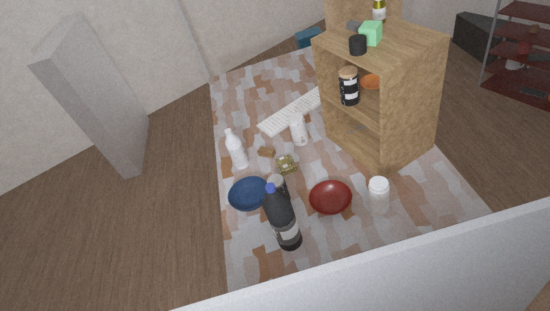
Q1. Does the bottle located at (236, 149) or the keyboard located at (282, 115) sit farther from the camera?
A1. The keyboard

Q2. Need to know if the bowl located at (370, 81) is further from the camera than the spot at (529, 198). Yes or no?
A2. No

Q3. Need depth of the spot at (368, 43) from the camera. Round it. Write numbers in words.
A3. One hundred four centimetres

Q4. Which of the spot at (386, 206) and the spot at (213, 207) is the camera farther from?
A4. The spot at (213, 207)

